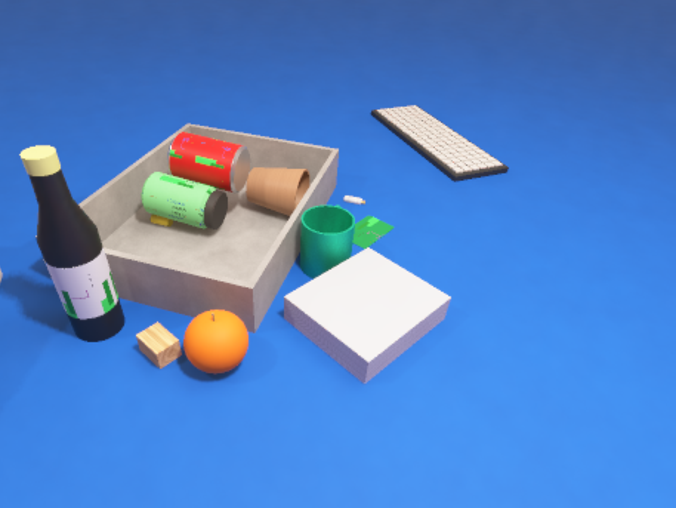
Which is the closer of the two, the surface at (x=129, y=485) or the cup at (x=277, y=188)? The surface at (x=129, y=485) is closest.
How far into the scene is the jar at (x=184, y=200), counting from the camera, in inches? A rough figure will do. I'd estimate 27 inches.
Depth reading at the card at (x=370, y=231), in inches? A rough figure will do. Around 31 inches.
